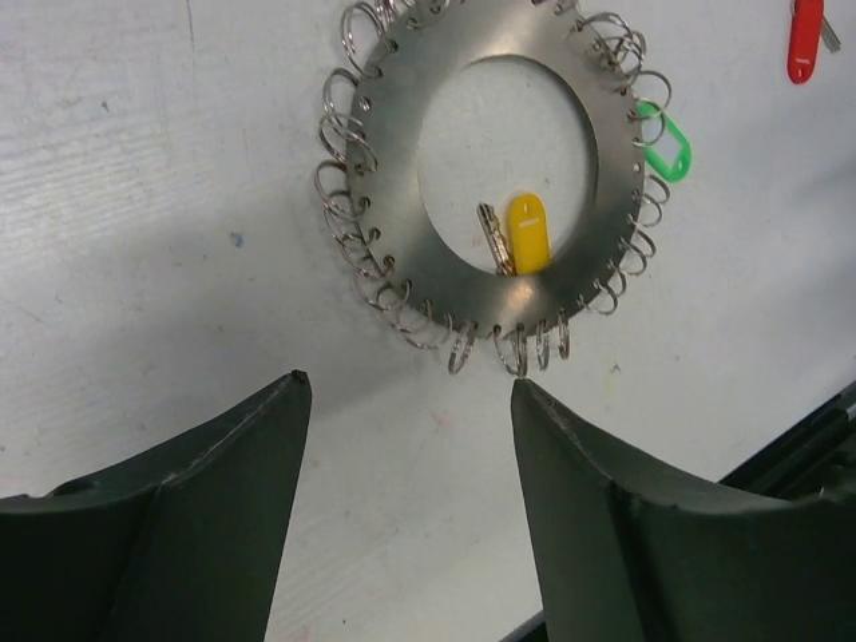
camera frame (x right, y down, z forward): where is the green tag relative to the fingertip point, in mm?
(128, -93, 110)
